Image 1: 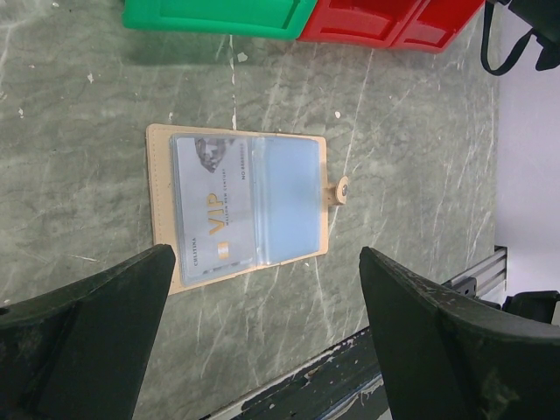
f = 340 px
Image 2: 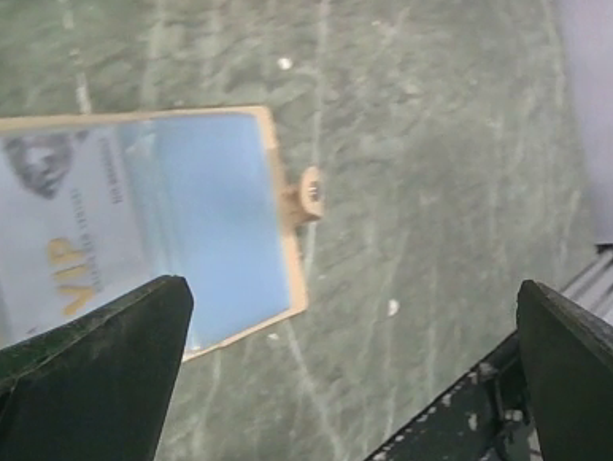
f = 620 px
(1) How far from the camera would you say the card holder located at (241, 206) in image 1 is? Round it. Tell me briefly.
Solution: Roughly 25 cm from the viewpoint.
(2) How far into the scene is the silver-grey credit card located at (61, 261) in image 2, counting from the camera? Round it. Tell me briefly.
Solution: 23 cm.
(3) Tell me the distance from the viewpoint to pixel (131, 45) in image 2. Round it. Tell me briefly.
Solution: It's 26 cm away.
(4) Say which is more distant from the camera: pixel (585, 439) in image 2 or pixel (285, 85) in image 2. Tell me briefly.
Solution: Pixel (285, 85) in image 2 is the farther one.
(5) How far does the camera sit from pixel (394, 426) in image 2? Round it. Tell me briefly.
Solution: It's roughly 38 cm from the lens.
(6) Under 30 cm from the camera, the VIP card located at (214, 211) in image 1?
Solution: yes
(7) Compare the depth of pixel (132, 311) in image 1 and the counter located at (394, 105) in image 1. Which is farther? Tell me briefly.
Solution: The farther one is the counter located at (394, 105) in image 1.
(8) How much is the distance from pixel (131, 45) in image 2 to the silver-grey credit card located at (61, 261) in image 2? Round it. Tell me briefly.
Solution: Straight line: 9 cm.
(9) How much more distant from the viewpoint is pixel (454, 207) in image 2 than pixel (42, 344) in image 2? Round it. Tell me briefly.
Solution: 35 cm.
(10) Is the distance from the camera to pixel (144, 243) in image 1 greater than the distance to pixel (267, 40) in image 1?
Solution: no
